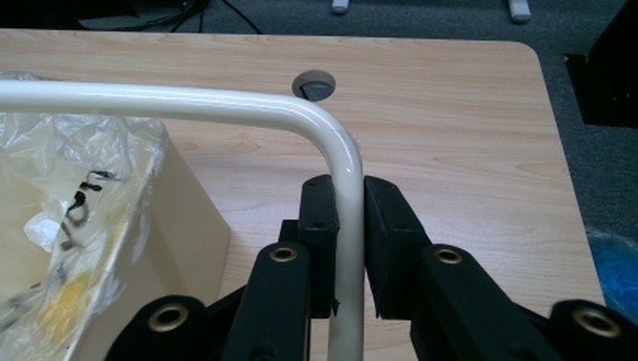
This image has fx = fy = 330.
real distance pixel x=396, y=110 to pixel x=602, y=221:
96 centimeters.
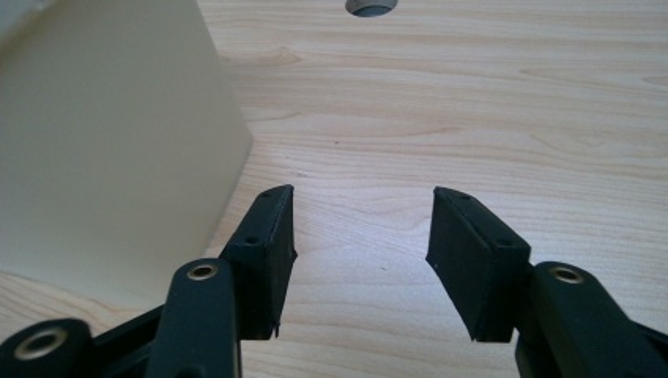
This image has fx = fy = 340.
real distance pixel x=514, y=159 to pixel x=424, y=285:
10 centimeters.
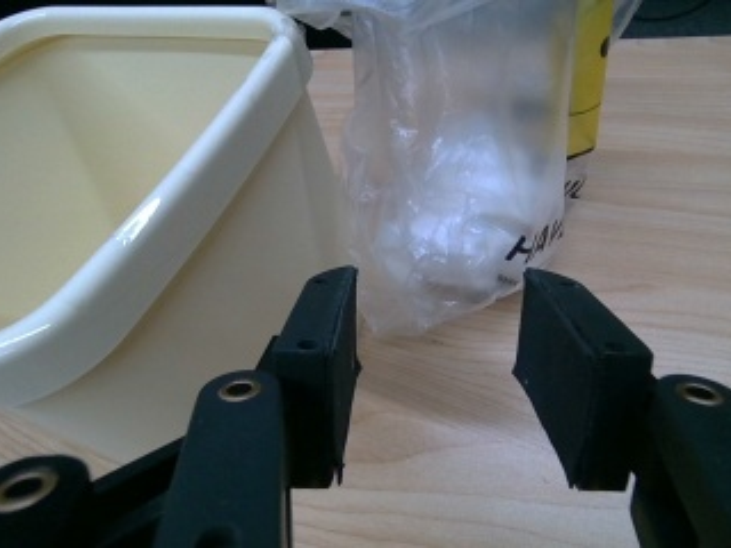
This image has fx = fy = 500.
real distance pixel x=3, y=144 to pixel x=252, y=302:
15 centimeters.
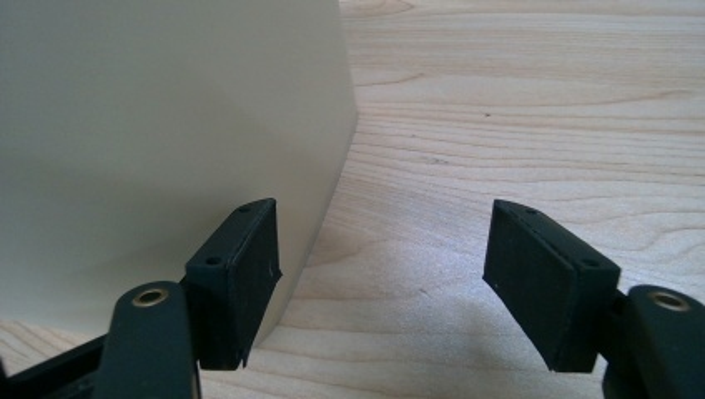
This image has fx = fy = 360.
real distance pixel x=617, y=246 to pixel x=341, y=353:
10 centimeters.
